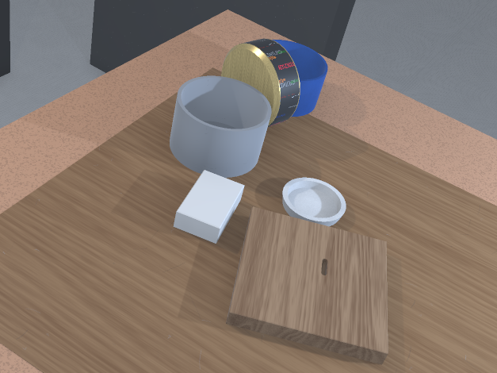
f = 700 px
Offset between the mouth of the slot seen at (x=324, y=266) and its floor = 0.006 metres
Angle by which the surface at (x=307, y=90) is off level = 89°
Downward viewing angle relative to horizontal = 39°
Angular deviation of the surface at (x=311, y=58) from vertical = 0°
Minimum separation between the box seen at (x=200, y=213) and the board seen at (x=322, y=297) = 0.014 metres
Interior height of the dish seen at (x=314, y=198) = 0.007 metres
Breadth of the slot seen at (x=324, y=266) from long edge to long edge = 0.005 metres
